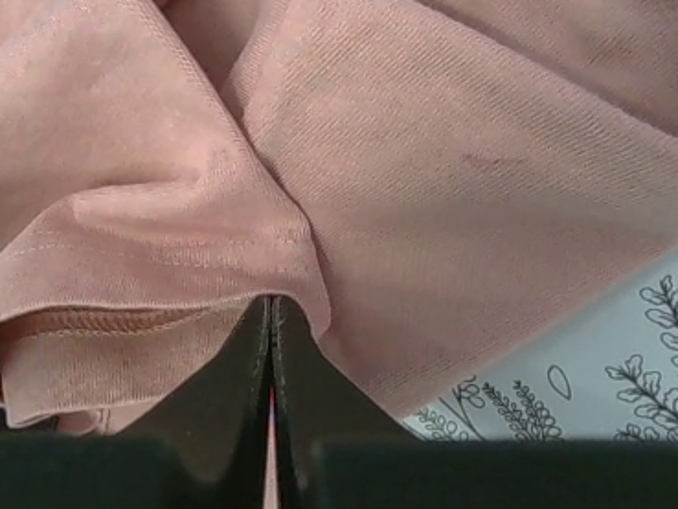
the spot at pixel 418,35 depth (from camera) ... 121 mm.
nearer to lens (the spot at pixel 287,386 / the spot at pixel 406,252) ... The spot at pixel 287,386.
dist the spot at pixel 563,304 to the spot at pixel 406,252 ... 30 mm.
the spot at pixel 406,243 compared to the spot at pixel 331,372, nearer ... The spot at pixel 331,372.
the spot at pixel 489,124 range from camera ... 122 mm.
the spot at pixel 563,304 distance to camera ... 138 mm.
the spot at pixel 418,35 to the spot at pixel 406,243 dist ... 42 mm.
